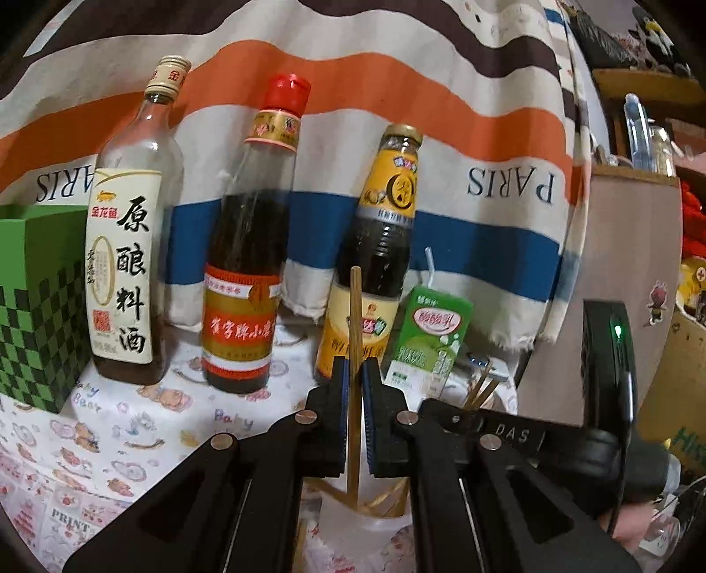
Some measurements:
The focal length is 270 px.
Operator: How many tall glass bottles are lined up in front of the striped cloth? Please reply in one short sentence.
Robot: There are three tall glass bottles in front of the striped cloth.
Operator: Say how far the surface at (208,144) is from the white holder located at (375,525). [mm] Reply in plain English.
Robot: Measured in 3D, the distance from the surface at (208,144) to the white holder located at (375,525) is 314mm.
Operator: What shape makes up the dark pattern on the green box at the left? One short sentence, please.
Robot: The pattern is made up of small squares, like a checkerboard.
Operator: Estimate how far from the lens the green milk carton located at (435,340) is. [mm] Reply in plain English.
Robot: The image puts the green milk carton located at (435,340) at a depth of 263mm.
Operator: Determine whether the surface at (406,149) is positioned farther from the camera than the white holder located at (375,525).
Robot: Yep.
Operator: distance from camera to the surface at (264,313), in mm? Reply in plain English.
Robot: The range from the camera to the surface at (264,313) is 192mm.
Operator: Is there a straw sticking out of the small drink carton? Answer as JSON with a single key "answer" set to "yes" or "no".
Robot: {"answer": "yes"}
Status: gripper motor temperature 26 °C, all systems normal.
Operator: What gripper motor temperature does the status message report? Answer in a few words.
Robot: 26 °C
